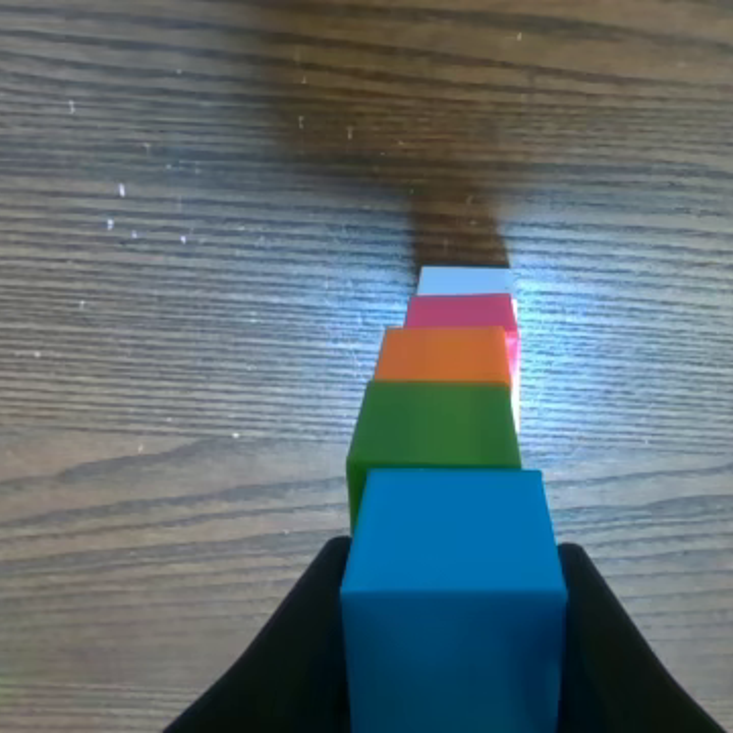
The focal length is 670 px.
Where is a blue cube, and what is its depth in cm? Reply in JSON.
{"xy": [453, 581], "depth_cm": 7.5}
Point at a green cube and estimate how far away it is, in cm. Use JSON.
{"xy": [430, 426], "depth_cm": 10.4}
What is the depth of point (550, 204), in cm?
18.7
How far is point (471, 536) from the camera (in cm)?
8.2
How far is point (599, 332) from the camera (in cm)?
20.3
